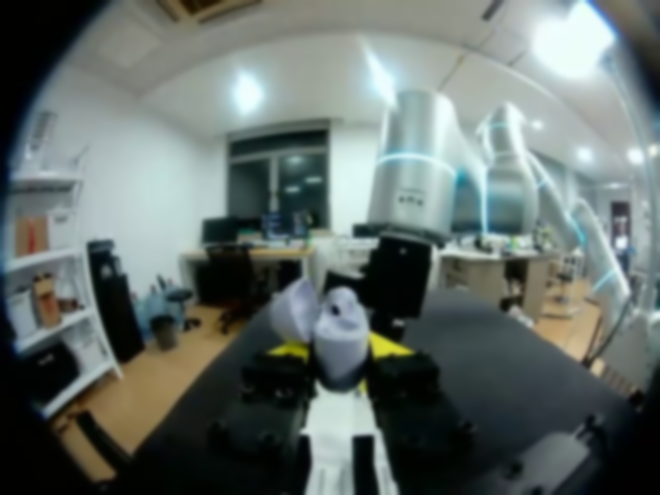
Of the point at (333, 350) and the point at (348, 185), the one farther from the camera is the point at (348, 185).
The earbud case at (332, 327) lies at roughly 0.10 m from the camera.
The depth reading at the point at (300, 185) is 2.95 m.
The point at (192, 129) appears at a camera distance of 2.13 m.
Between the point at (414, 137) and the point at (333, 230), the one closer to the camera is the point at (414, 137).
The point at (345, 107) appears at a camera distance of 2.30 m.
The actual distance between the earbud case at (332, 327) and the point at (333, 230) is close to 2.82 m.
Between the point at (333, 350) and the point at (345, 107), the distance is 2.90 m.
